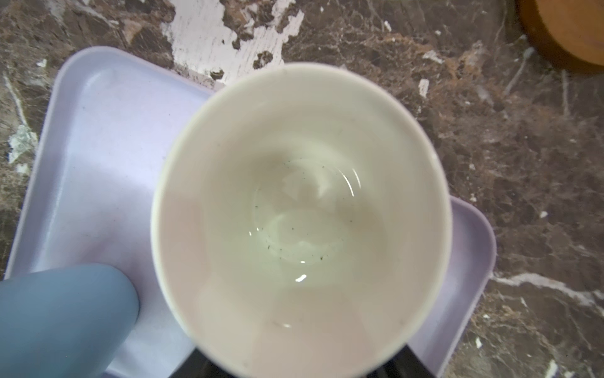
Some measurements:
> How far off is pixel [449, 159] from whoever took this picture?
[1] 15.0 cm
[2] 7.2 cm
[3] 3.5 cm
[1] 15.0 cm
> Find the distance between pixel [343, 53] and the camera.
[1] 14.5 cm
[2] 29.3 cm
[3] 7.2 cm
[1] 14.5 cm
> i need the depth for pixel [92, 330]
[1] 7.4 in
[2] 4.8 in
[2] 4.8 in
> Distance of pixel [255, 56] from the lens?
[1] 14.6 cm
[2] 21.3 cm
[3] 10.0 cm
[1] 14.6 cm
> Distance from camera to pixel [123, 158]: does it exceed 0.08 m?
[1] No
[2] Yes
[2] Yes
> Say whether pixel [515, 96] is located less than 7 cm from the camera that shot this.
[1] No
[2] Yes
[1] No
